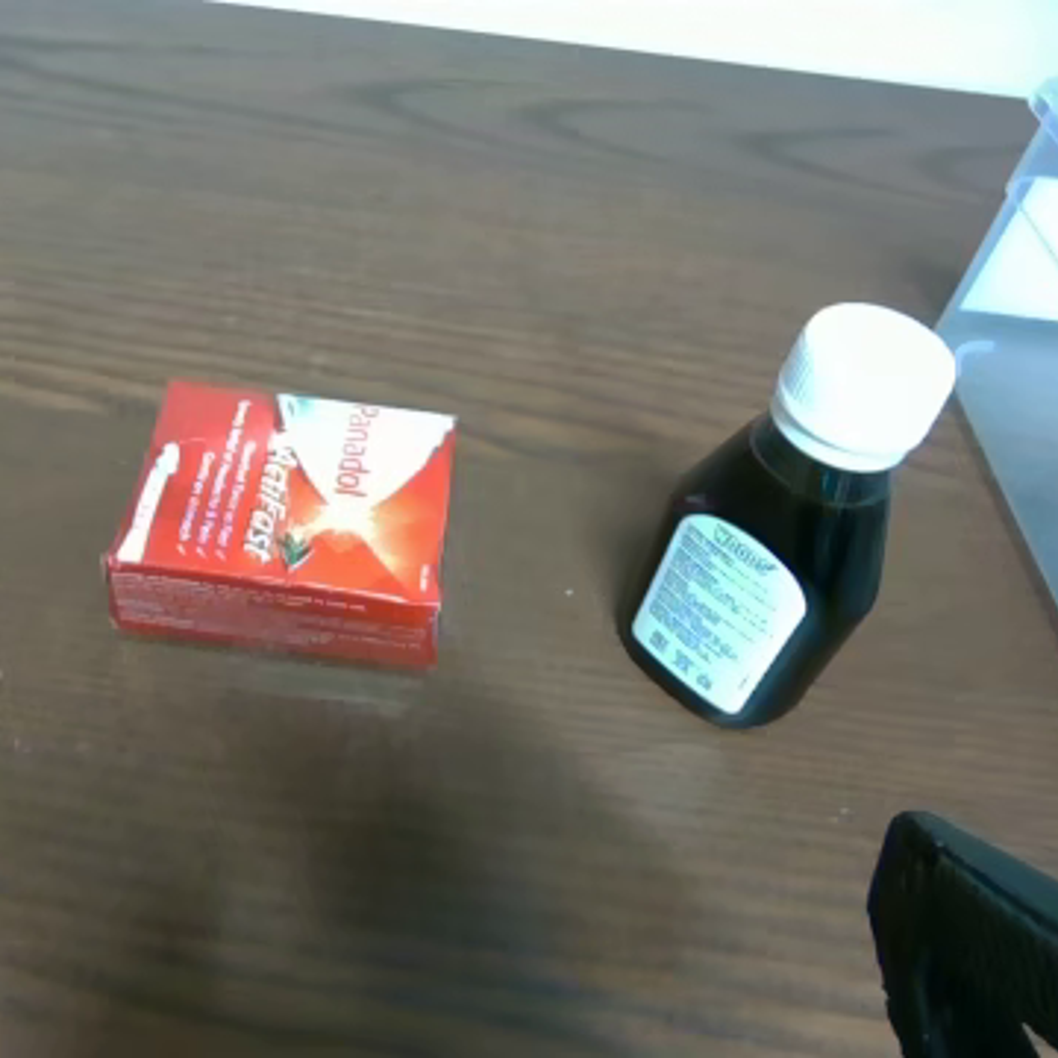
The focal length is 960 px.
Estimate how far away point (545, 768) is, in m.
0.24
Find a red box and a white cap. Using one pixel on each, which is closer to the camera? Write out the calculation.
Red box: at (277, 553), depth ~ 24.3 cm
White cap: at (865, 383), depth ~ 18.2 cm
Compare the depths: 18.2 < 24.3
Closer to the camera: white cap
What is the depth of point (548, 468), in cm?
31.5
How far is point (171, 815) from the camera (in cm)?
22.6
